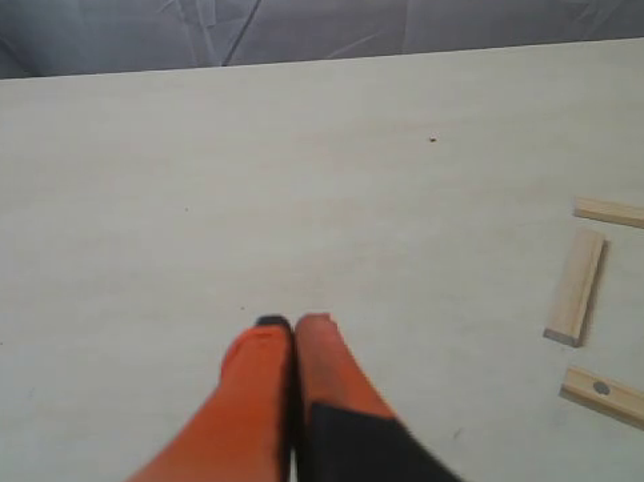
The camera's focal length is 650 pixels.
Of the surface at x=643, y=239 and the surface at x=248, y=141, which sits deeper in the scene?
the surface at x=248, y=141
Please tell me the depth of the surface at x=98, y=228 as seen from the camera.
43.6 centimetres
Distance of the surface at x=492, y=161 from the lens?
53.7 centimetres
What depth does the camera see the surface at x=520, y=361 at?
36.1 centimetres
